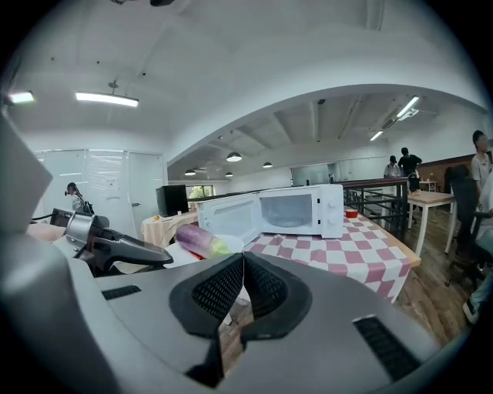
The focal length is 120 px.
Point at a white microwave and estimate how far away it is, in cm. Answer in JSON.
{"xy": [306, 209], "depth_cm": 56.6}
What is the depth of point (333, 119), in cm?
313.5
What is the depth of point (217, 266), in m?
0.079
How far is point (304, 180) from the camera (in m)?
5.566
